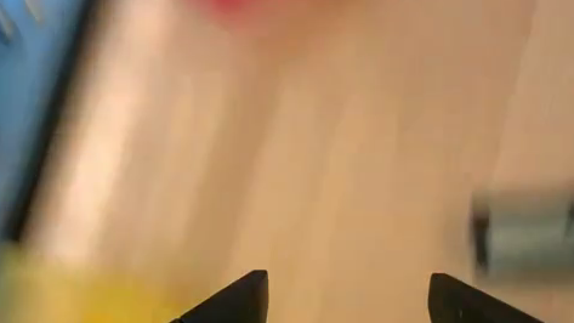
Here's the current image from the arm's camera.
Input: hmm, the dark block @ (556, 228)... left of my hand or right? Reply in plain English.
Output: To reach the dark block @ (556, 228), the hand has to go right.
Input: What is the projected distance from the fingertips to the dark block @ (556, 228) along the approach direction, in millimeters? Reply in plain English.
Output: The forward offset of the dark block @ (556, 228) from the gripper's fingertips along the gripper's pointing direction is 62mm.
